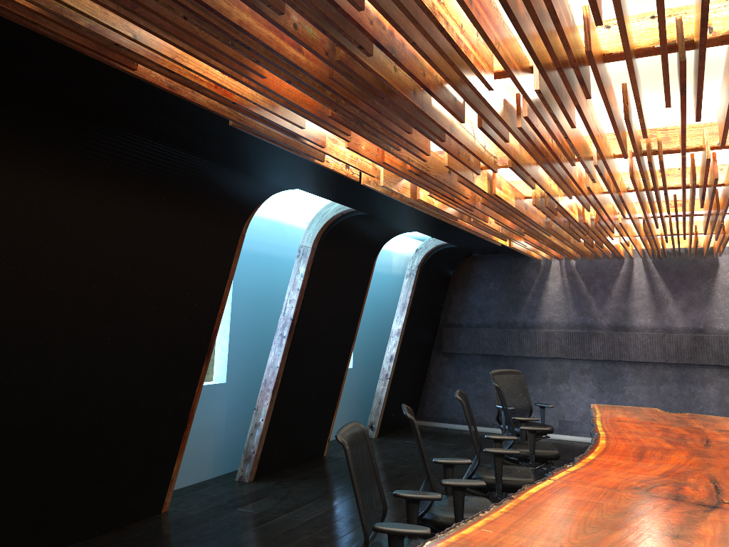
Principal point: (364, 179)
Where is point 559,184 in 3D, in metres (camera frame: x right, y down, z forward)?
(1.55, 0.03, 4.94)

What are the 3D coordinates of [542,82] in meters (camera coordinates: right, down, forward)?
(0.87, -0.48, 3.05)

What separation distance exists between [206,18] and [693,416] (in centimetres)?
755

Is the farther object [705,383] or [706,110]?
[705,383]

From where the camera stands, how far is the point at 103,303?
4860 millimetres

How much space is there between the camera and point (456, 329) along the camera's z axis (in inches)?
448

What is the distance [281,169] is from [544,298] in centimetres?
713

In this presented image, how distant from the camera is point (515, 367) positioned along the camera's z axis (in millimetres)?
10795

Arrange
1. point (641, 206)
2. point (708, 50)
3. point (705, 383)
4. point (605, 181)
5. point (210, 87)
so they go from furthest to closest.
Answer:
point (705, 383), point (641, 206), point (605, 181), point (708, 50), point (210, 87)

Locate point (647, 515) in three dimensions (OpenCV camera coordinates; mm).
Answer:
(1559, 1847, 3439)

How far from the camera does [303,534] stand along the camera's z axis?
5426 mm

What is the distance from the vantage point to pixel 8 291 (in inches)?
164

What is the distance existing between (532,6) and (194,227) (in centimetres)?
412

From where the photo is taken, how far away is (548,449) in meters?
6.45

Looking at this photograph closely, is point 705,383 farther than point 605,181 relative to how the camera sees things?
Yes

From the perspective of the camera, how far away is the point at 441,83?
3.18 metres

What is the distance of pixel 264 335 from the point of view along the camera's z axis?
835 centimetres

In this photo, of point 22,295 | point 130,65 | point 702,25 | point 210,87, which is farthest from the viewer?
point 22,295

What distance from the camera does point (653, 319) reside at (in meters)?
10.00

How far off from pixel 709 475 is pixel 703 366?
19.3ft

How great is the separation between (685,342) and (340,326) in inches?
218

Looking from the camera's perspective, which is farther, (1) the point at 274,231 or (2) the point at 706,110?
(1) the point at 274,231

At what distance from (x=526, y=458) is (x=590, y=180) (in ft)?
10.1
